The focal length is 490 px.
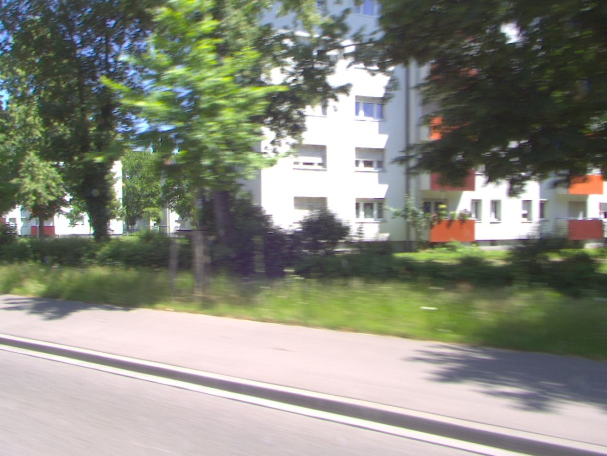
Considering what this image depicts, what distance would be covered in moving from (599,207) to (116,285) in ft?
111

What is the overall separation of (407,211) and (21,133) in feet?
63.7

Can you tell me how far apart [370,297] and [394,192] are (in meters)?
20.3

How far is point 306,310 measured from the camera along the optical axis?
7441 mm

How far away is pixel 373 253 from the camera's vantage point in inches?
475

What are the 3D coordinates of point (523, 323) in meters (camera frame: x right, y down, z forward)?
(2.69, 1.12, 6.17)

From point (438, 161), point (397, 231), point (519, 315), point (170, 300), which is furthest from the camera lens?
point (397, 231)

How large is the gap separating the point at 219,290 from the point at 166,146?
2603 mm

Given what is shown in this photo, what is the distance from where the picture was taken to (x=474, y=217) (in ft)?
95.6

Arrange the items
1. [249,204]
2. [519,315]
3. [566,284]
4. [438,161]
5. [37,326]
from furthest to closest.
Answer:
[249,204]
[438,161]
[566,284]
[37,326]
[519,315]

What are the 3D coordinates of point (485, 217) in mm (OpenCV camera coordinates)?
(10527, -597, 29131)

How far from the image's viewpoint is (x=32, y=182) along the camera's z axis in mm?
21333

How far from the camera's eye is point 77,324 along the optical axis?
7275mm

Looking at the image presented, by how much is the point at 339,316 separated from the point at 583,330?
9.87ft

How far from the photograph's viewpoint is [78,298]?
9491 mm

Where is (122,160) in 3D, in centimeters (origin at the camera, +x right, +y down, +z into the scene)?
(-323, -116, 851)

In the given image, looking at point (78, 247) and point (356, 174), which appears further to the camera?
point (356, 174)

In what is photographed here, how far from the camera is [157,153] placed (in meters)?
9.00

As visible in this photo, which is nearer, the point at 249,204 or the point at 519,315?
the point at 519,315

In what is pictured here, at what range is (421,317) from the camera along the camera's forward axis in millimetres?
6723

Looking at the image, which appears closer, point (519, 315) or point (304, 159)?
point (519, 315)

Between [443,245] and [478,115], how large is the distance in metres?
18.3

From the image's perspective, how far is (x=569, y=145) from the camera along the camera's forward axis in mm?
9969
